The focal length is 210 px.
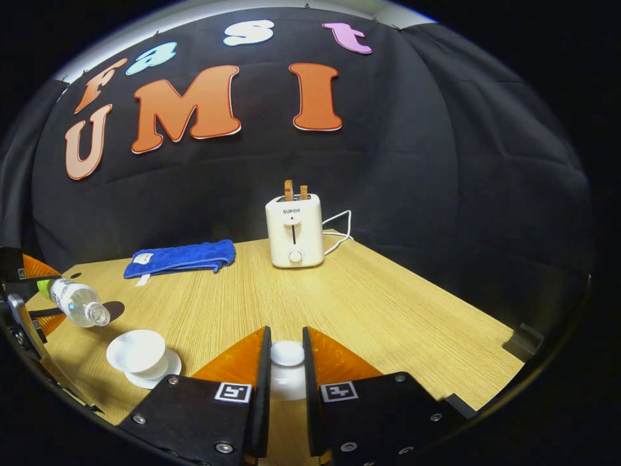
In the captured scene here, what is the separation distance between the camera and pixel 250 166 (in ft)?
1.97

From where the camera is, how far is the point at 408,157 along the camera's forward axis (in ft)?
2.23

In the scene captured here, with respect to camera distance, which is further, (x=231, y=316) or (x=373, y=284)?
(x=373, y=284)

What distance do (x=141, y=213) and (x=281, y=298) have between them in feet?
1.86

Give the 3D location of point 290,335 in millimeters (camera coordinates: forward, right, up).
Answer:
(249, -23, -158)

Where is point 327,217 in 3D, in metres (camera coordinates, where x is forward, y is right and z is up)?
(0.758, 0.064, 0.066)

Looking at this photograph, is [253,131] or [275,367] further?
[253,131]

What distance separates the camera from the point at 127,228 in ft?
1.65

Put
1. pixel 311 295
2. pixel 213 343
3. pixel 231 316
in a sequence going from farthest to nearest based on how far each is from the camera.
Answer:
pixel 311 295 > pixel 231 316 > pixel 213 343

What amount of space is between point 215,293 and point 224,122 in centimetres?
54.8

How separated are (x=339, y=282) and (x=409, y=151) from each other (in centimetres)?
62.6

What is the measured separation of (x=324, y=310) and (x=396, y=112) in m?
0.86

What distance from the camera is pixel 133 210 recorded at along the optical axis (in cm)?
49.7

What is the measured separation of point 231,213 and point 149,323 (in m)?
0.46

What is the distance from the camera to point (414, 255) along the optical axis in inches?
29.43

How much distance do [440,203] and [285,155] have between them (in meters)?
0.58

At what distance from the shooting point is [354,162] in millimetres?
712

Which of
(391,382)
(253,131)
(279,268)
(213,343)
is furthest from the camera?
(253,131)

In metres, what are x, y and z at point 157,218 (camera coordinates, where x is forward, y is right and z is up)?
(0.539, -0.493, 0.059)

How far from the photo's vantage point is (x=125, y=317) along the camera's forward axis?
0.24 m

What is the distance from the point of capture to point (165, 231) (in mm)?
563

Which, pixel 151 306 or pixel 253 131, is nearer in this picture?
pixel 151 306

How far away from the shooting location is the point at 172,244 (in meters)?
0.58
